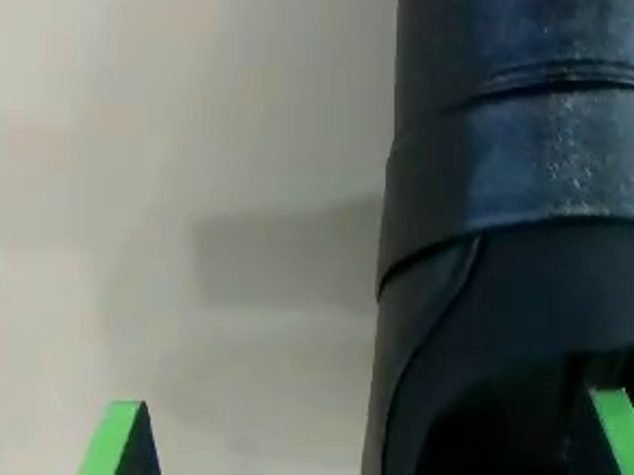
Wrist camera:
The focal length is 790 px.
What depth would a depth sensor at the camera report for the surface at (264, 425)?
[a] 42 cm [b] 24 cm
b
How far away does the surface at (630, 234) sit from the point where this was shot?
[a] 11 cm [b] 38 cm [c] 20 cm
a
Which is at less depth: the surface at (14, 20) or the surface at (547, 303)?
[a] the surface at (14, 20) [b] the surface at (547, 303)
b
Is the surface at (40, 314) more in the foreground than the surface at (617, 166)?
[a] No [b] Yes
a
